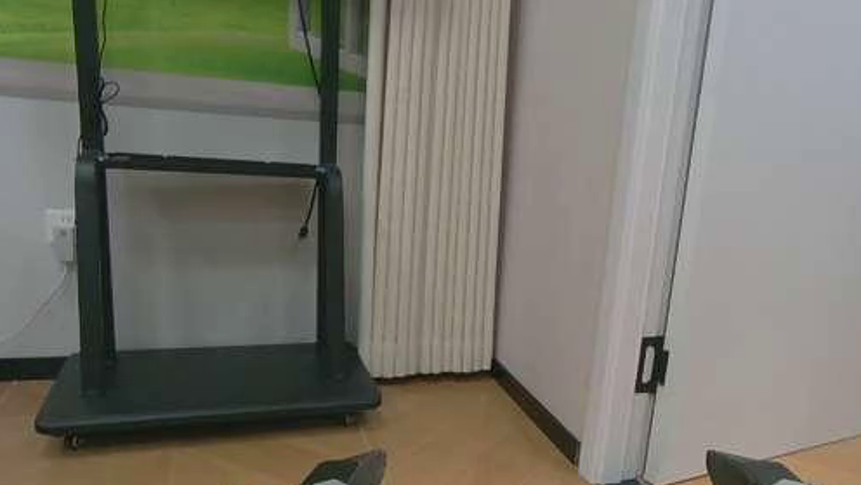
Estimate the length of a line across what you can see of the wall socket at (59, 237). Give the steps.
Physical size ≈ 12.5 cm
Edge pixels: (59, 209), (59, 261)
Size in the image = 261 − 209 = 52 px
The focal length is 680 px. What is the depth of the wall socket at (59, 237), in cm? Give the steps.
Distance = focal length × physical size ÷ size in the image = 680 × 12.5 ÷ 52 = 163.5 cm
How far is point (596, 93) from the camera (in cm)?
141.5
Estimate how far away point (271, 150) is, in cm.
174.1
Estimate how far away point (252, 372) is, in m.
1.65
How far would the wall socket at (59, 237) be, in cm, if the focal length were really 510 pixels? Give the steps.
Distance = focal length × physical size ÷ size in the image = 510 × 12.5 ÷ 52 = 122.6 cm
